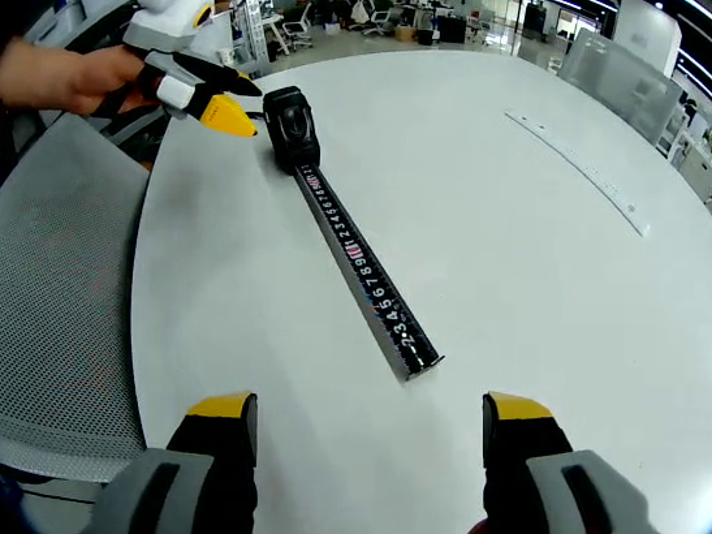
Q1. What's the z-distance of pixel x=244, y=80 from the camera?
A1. 25.7 centimetres

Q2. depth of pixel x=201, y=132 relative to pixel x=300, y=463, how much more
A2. 24.7 centimetres

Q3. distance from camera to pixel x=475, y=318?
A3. 18.9 centimetres

